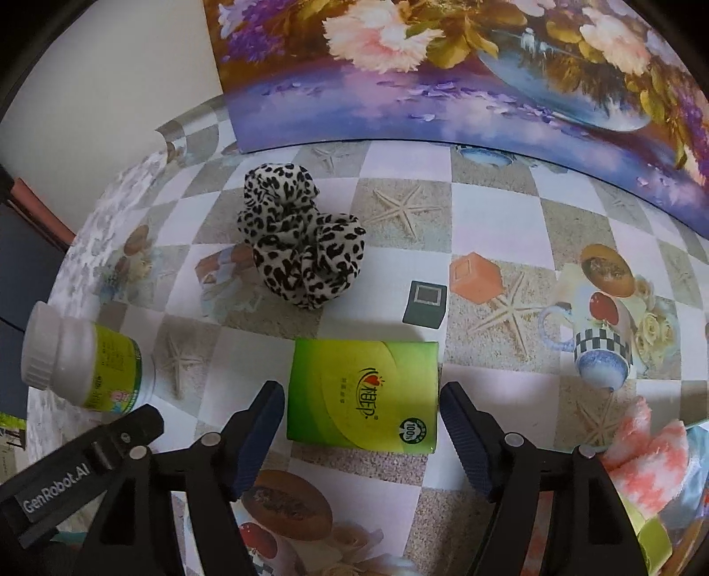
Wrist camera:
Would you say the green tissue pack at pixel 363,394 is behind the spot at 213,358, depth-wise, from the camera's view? no
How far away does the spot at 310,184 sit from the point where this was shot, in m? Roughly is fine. 0.14 m
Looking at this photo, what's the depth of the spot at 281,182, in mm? 131 mm
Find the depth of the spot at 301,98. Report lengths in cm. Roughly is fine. 18 cm
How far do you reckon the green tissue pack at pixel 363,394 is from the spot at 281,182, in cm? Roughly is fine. 12 cm
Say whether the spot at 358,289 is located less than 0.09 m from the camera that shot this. no
